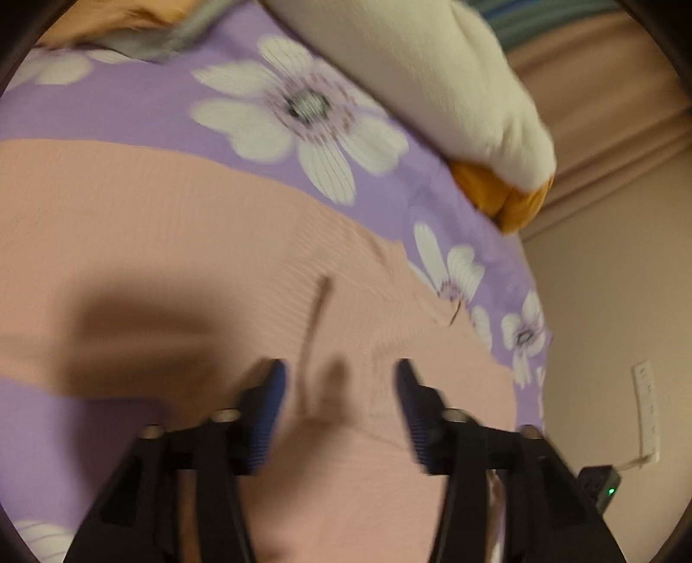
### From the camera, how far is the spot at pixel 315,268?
About 17.6 cm.

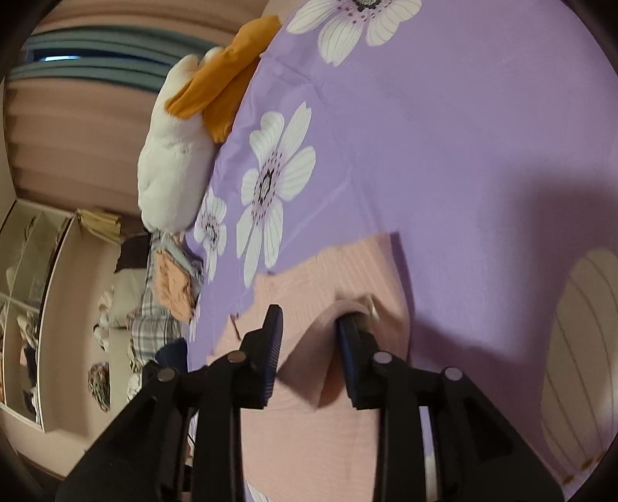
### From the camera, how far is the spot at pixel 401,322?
About 11.2 cm.

